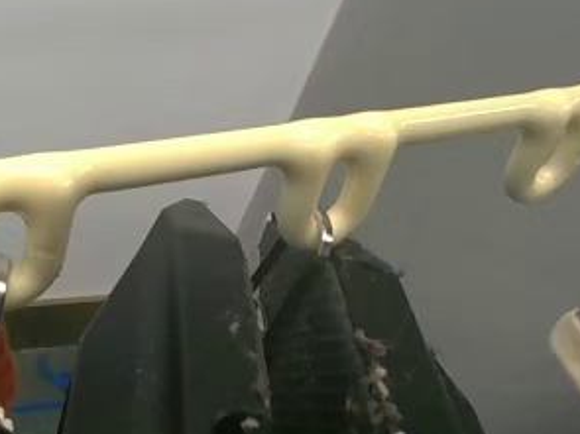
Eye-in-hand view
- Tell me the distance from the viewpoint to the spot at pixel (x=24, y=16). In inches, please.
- Somewhere near 21.6 in.
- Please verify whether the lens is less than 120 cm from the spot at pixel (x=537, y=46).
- yes
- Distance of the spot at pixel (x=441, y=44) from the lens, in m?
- Close to 0.636 m.
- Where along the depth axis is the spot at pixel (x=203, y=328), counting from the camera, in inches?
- 2.7 in from the camera.
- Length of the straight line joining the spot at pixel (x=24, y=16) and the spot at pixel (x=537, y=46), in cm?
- They're about 37.4 cm apart.
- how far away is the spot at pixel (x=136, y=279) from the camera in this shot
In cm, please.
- Looks like 8.0 cm.
